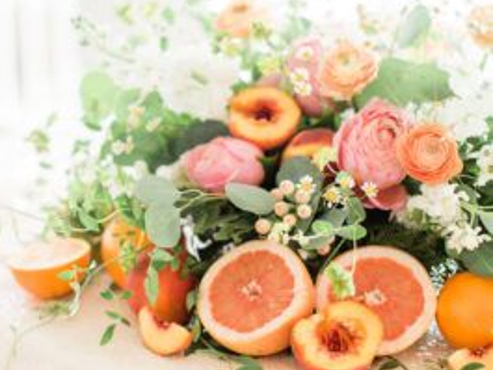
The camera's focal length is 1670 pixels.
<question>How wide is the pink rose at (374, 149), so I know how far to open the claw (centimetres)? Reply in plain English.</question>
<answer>The real width of the pink rose at (374, 149) is roughly 6.3 cm.</answer>
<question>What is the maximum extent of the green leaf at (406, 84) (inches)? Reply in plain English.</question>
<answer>Physically, the green leaf at (406, 84) is about 3.3 in in length.</answer>
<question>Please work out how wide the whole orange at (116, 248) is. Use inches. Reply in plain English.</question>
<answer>Width-wise, the whole orange at (116, 248) comes in at 2.4 in.</answer>
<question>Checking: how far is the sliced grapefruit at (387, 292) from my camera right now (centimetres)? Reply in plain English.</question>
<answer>The depth of the sliced grapefruit at (387, 292) is 149.4 cm.</answer>
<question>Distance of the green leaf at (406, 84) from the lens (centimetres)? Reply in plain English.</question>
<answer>The green leaf at (406, 84) appears at a camera distance of 154.8 cm.</answer>
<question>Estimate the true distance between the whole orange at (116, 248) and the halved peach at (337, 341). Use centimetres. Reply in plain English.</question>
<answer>The distance separating the whole orange at (116, 248) and the halved peach at (337, 341) is roughly 26.2 cm.</answer>
